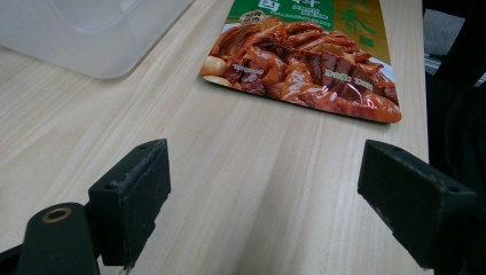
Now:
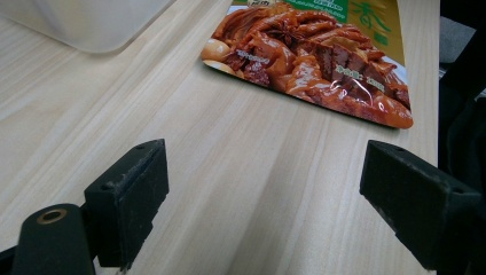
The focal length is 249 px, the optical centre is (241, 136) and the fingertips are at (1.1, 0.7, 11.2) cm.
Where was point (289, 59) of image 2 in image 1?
[281, 68]
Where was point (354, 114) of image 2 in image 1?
[346, 113]
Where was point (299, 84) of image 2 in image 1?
[292, 90]
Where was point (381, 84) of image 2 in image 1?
[369, 83]
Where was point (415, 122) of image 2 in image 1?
[404, 115]
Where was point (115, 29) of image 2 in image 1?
[122, 56]
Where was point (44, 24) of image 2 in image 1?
[59, 57]
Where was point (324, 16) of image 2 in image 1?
[312, 26]
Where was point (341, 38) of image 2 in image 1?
[328, 44]
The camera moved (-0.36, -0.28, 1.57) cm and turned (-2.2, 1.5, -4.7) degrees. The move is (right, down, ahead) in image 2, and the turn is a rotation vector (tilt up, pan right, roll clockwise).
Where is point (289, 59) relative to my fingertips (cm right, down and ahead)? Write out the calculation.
Same point in image 1: (281, 68)
Lens distortion: small
With the camera's turn undone = (281, 68) rotated by (2.2, -1.5, 4.7) degrees = (281, 61)
Disparity in x = 281 - 289 = -8 px, too small to triangulate
Estimated depth ≈ 18.7 cm
Right of the camera = (x - centre x) · depth / focal length = (289 - 241) · 18.7 / 249 = 3.6 cm
Down from the camera = (y - centre y) · depth / focal length = (59 - 136) · 18.7 / 249 = -5.8 cm
Offset = (right, down, depth) - fingertips = (3.6, -5.8, 18.7) - (1.1, 0.7, 11.2) = (2.5, -6.5, 7.5) cm
Would closing now pinch that exact spot? no
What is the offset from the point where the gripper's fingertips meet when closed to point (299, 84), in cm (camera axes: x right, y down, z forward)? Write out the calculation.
Same point in image 1: (292, 90)
Lens distortion: small
With the camera's turn undone = (292, 90) rotated by (2.2, -1.5, 4.7) degrees = (290, 84)
Disparity in x = 290 - 299 = -9 px, too small to triangulate
Estimated depth ≈ 18.2 cm
Right of the camera = (x - centre x) · depth / focal length = (299 - 241) · 18.2 / 249 = 4.2 cm
Down from the camera = (y - centre y) · depth / focal length = (84 - 136) · 18.2 / 249 = -3.8 cm
Offset = (right, down, depth) - fingertips = (4.2, -3.8, 18.2) - (1.1, 0.7, 11.2) = (3.1, -4.5, 7.0) cm
Would closing now pinch that exact spot? no
